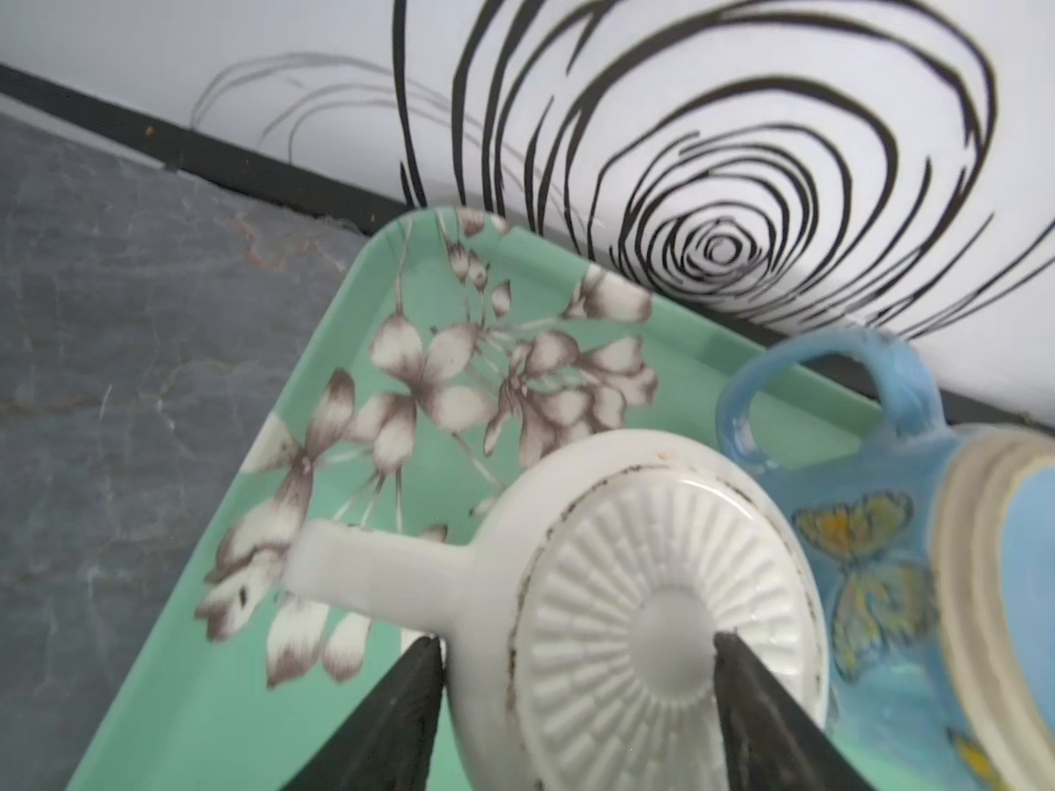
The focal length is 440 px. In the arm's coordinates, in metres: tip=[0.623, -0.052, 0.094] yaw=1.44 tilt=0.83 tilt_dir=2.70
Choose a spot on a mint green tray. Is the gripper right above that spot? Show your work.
Mint green tray: at (202, 726)
Where the gripper would land: (578, 650)
Offset right in the image ≈ -0.093 m
Offset up in the image ≈ -0.028 m
Image right, in the arm's axes = (cos(yaw), sin(yaw)) = (cos(1.44), sin(1.44)) = (0.130, 0.991)
Image up, in the arm's axes = (-sin(yaw), cos(yaw)) = (-0.991, 0.130)
Move = offset right × image right + offset up × image up = -0.093 × (0.130, 0.991) + (-0.028) × (-0.991, 0.130) = (0.016, -0.096) m
Goal = tip + move = (0.623, -0.052) + (0.016, -0.096) = (0.639, -0.148) m
Length of the move = √(0.016² + (-0.096)²) = 0.097 m
Lined up (within 0.02 m)? 0.097 ≥ 0.02, so no
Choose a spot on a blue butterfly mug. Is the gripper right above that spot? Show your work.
Blue butterfly mug: at (1019, 663)
Where the gripper would land: (578, 650)
Offset right in the image ≈ 0.080 m
Offset up in the image ≈ -0.001 m
Image right, in the arm's axes = (cos(yaw), sin(yaw)) = (cos(1.44), sin(1.44)) = (0.130, 0.991)
Image up, in the arm's axes = (-sin(yaw), cos(yaw)) = (-0.991, 0.130)
Move = offset right × image right + offset up × image up = 0.080 × (0.130, 0.991) + (-0.001) × (-0.991, 0.130) = (0.011, 0.079) m
Goal = tip + move = (0.623, -0.052) + (0.011, 0.079) = (0.634, 0.027) m
Length of the move = √(0.011² + 0.079²) = 0.080 m
Lined up (within 0.02 m)? 0.080 ≥ 0.02, so no
